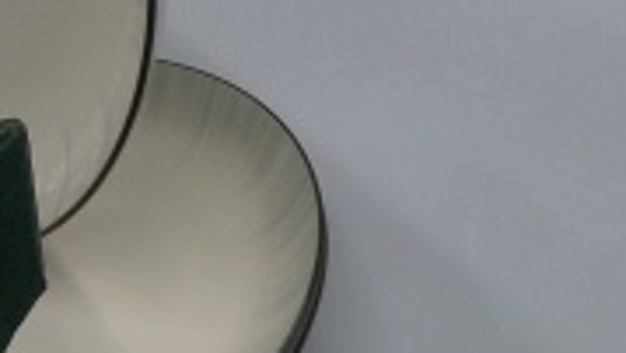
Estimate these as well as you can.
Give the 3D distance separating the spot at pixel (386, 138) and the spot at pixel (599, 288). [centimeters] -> 9.6 cm
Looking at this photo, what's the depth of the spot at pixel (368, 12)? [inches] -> 14.2 in
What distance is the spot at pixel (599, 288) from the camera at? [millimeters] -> 237 mm
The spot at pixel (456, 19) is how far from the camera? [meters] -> 0.354 m
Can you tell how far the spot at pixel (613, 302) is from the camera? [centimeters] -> 23.3 cm
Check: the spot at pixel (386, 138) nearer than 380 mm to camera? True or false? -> true
